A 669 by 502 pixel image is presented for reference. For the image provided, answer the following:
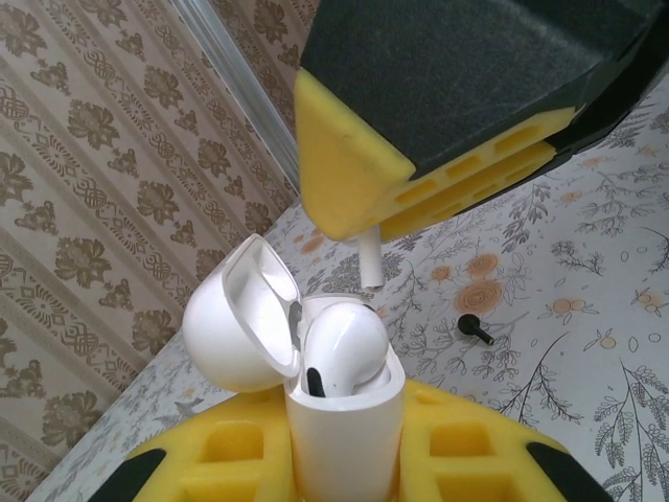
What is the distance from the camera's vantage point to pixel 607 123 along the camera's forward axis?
10.7 centimetres

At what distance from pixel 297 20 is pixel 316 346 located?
2.349 feet

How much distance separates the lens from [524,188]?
1.380ft

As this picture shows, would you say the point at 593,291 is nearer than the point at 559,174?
Yes

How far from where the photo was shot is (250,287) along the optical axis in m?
0.08

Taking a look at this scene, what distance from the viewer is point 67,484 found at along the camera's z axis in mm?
425

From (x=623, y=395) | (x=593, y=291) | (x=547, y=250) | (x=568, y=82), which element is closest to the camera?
(x=568, y=82)

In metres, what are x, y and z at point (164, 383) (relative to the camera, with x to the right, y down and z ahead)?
(-0.211, 0.160, 0.492)

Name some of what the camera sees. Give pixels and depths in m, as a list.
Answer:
- white charging case [344, 418]: 0.062 m

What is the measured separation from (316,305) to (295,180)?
77.7cm

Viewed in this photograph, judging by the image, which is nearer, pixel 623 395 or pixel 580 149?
pixel 580 149

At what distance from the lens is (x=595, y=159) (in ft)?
1.30

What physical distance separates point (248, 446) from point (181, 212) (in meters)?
0.64

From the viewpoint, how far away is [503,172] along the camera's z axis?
112mm

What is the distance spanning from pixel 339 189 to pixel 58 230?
1.817 feet

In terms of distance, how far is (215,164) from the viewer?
719 millimetres

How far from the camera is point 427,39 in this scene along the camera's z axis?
74 mm

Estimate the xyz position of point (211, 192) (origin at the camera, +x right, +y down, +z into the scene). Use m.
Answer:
(-0.219, -0.101, 0.703)
